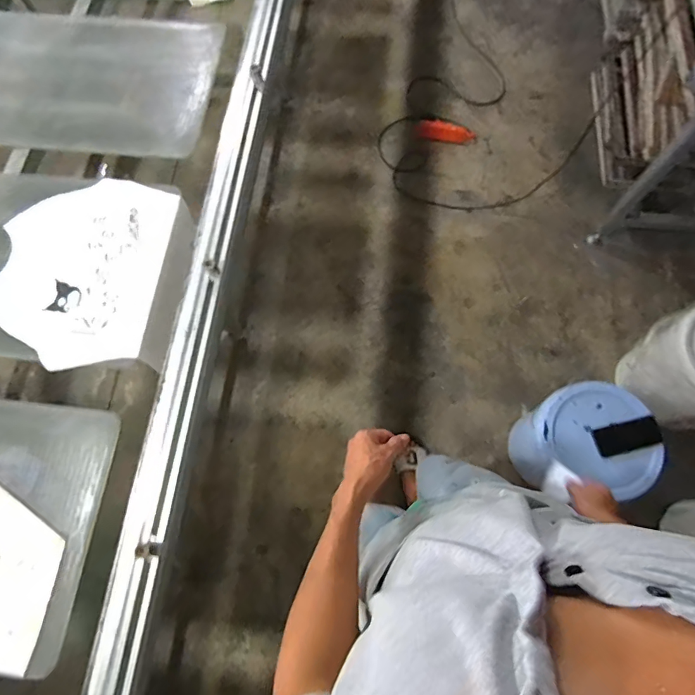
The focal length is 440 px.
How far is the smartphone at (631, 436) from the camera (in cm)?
111.9
